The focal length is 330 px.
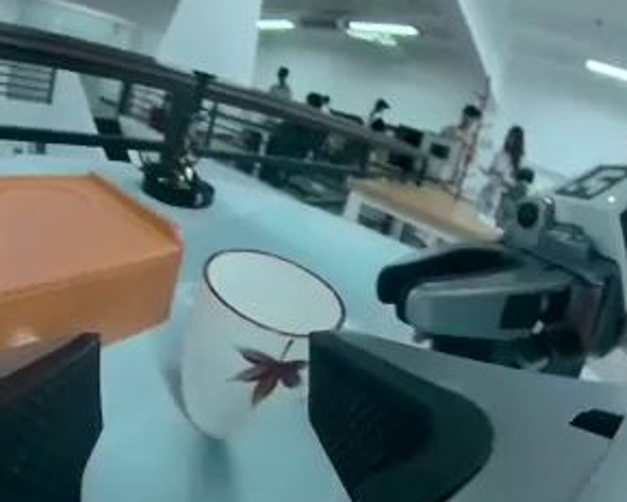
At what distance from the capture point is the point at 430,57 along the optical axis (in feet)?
17.22

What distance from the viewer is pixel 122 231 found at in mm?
205

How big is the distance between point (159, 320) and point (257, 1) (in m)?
0.47

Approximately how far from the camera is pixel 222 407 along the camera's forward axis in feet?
0.56

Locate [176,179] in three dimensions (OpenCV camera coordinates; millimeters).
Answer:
(-208, -108, 469)

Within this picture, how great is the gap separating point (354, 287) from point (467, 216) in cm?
132.3

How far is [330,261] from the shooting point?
0.50m

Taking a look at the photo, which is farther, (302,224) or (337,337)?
(302,224)

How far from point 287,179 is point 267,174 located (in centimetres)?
28.3

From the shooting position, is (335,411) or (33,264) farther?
(33,264)

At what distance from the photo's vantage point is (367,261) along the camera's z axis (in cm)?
55.7

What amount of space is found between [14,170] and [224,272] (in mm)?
426

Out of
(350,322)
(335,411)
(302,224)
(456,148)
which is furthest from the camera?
(456,148)

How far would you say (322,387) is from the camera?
0.326 ft

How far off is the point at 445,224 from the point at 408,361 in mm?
1312

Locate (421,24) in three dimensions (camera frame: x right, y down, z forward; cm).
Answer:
(192.9, -336.4, 456.4)

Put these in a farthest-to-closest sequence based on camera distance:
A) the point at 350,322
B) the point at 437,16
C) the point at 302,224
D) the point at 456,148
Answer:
the point at 437,16
the point at 456,148
the point at 302,224
the point at 350,322

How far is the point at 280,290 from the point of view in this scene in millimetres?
203

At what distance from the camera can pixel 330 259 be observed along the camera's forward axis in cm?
50.5

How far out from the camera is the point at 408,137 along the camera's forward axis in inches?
134.29

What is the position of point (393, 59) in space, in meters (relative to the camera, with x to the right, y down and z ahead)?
(1.634, -3.322, 5.512)

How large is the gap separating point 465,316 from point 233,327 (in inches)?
4.78

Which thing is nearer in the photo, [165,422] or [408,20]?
[165,422]
